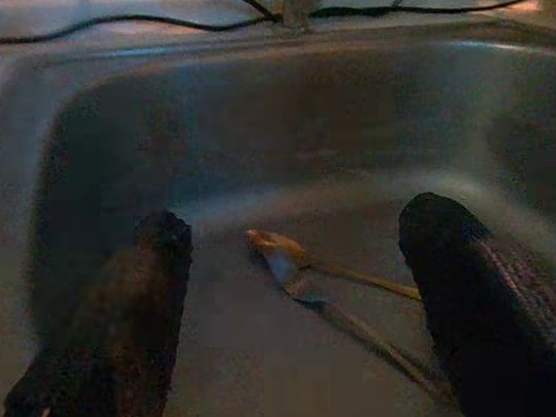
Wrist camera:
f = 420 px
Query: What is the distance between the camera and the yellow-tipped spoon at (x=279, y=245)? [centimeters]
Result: 42.3 centimeters.
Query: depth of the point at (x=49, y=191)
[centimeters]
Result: 20.7 centimeters.
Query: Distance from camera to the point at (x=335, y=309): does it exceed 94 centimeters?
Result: Nope.
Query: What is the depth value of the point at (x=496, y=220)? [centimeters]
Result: 48.1 centimeters.
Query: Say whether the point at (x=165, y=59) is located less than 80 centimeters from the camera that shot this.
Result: Yep.
